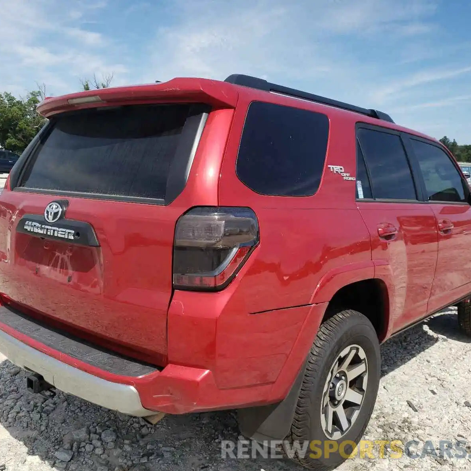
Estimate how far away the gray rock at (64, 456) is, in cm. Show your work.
Edge pixels: (54, 455), (72, 455)
Physical span ~ 10.5 cm
Apparent span = 72 - 54 = 18 px
Focal length ~ 450 px
Depth = focal length * physical span / apparent span = 450 * 10.5 / 18 = 262.5 cm
